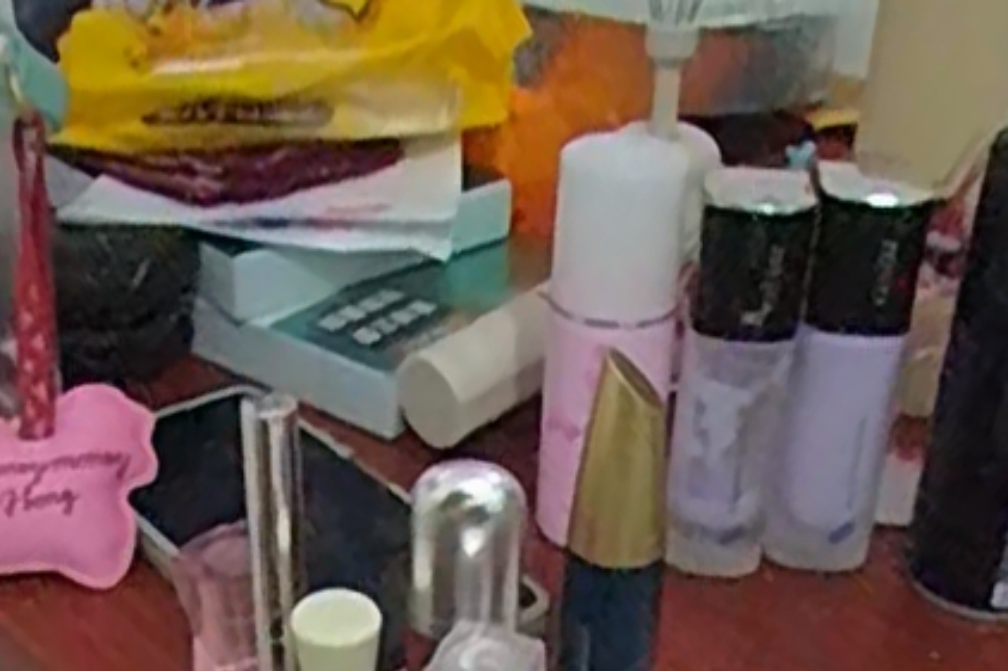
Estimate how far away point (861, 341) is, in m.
0.431
